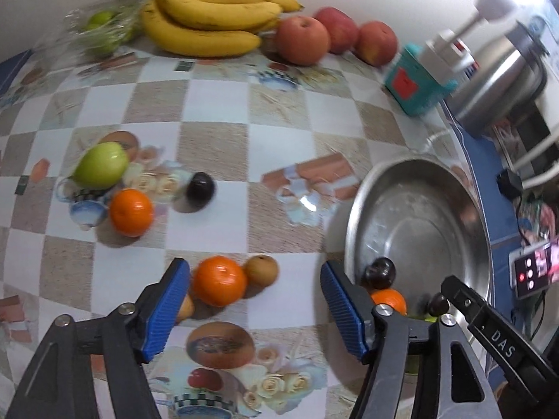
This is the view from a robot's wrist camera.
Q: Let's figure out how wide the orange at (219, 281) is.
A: about 3.6 centimeters
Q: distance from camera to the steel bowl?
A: about 22.2 centimeters
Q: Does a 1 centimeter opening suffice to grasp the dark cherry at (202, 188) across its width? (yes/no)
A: no
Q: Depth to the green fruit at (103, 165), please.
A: about 16.8 centimeters
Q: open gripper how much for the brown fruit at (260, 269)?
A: about 2.4 centimeters
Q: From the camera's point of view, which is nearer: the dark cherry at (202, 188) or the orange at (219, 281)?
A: the orange
